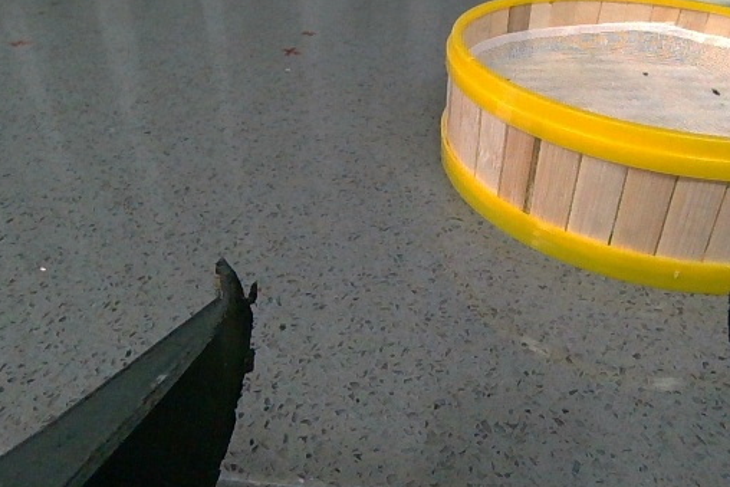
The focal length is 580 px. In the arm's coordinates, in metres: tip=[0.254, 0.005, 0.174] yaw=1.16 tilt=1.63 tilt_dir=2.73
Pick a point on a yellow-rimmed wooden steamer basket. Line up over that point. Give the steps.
Yellow-rimmed wooden steamer basket: pixel (674, 207)
Where the gripper would land: below the image
Error right in the image ≈ 0.080 m
Error up in the image ≈ 0.102 m
Image right, in the arm's axes = (cos(yaw), sin(yaw)) = (cos(1.16), sin(1.16)) = (0.399, 0.917)
Image up, in the arm's axes = (-sin(yaw), cos(yaw)) = (-0.917, 0.399)
Move = error right × image right + error up × image up = 0.080 × (0.399, 0.917) + 0.102 × (-0.917, 0.399) = (-0.062, 0.114) m
Goal = tip + move = (0.254, 0.005) + (-0.062, 0.114) = (0.192, 0.119) m
Distance to move = √((-0.062)² + 0.114²) = 0.130 m
Lined up before moving (within 0.02 m)? 0.130 ≥ 0.02, so no
